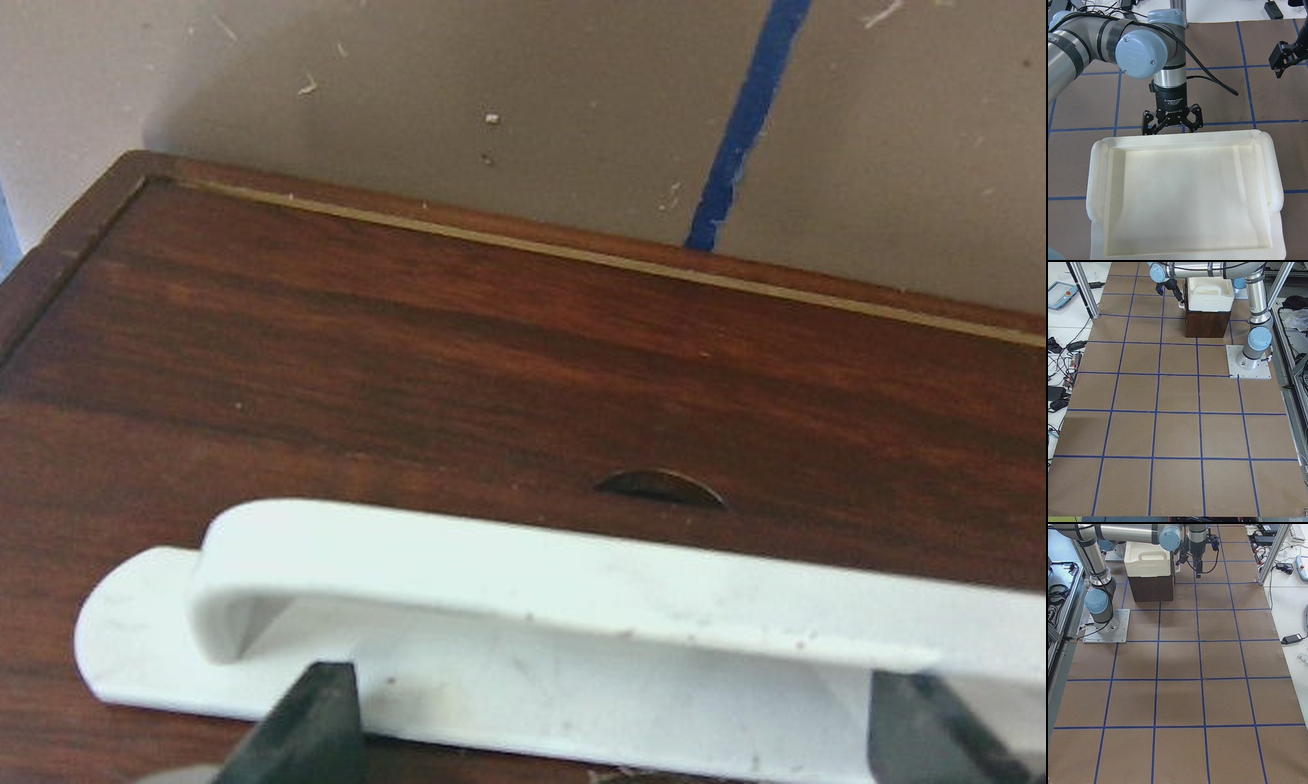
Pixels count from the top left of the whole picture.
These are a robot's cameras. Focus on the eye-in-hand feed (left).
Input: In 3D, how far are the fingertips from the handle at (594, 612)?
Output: approx. 3.2 centimetres
